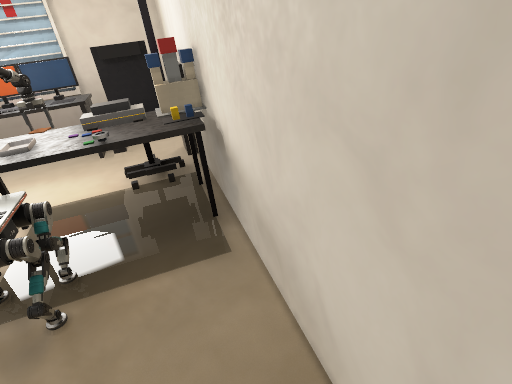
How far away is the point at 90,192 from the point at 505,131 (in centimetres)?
329.4

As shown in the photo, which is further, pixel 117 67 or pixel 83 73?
pixel 83 73

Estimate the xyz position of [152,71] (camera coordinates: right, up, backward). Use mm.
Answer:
(-765, 890, -2235)

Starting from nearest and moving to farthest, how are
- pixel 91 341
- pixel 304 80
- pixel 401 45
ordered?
pixel 401 45, pixel 304 80, pixel 91 341

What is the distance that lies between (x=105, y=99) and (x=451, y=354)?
5.042 meters

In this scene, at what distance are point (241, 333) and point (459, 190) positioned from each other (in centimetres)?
126.3

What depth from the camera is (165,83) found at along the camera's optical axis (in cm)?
228.6

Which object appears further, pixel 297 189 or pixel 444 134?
pixel 297 189

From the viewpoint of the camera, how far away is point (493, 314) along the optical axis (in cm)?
43.5

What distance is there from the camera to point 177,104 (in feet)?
7.691

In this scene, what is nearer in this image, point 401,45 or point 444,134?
point 444,134

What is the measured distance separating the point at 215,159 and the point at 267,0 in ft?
5.996

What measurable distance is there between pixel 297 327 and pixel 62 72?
3995 millimetres

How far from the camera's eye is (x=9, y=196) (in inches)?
64.86

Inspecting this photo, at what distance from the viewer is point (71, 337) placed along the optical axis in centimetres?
152.9

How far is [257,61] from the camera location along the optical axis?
106.6 centimetres

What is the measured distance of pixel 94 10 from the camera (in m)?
4.037

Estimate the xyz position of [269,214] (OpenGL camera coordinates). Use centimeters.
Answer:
(6.4, -10.7, -143.5)

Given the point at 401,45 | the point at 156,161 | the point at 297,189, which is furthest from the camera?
the point at 156,161

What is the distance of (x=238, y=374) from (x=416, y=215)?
1097 millimetres

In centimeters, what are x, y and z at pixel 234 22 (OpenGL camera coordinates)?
(-8.5, 66.9, -119.4)

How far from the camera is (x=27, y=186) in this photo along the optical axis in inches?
131.38

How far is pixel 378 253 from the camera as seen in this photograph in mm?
668
